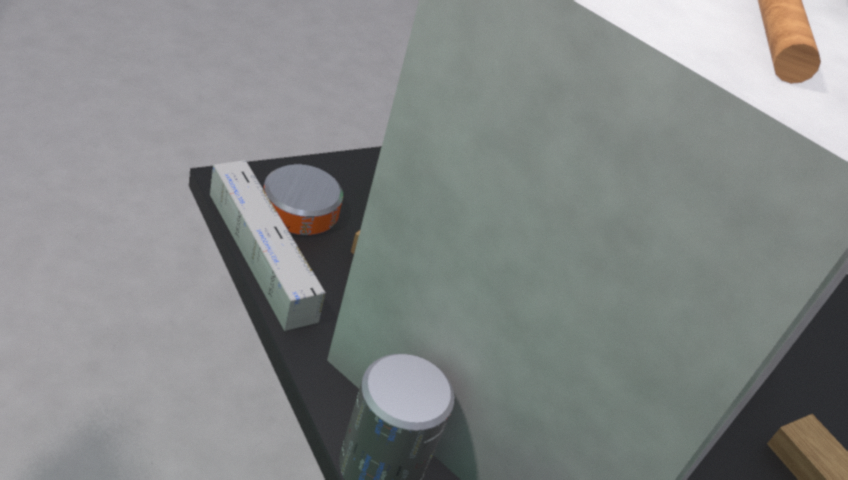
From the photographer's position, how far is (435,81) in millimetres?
620

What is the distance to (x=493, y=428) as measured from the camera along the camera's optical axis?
725 millimetres

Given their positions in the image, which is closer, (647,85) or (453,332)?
(647,85)

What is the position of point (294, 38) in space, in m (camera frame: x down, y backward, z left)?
(-0.598, -2.667, 0.384)

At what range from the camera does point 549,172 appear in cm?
58.6

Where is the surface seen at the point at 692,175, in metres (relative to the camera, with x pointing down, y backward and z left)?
(-0.037, -0.520, -0.155)

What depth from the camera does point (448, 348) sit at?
722 mm

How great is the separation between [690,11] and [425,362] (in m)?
0.335

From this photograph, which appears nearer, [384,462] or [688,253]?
[688,253]

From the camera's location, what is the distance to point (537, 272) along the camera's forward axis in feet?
2.059

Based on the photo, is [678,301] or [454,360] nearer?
[678,301]

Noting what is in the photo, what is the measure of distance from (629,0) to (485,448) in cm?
38.0

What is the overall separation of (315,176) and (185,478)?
0.778 metres

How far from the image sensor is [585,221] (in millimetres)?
583

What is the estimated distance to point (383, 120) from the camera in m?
2.460

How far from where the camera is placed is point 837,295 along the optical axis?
1110 mm

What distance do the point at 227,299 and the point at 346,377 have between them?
1.068 meters
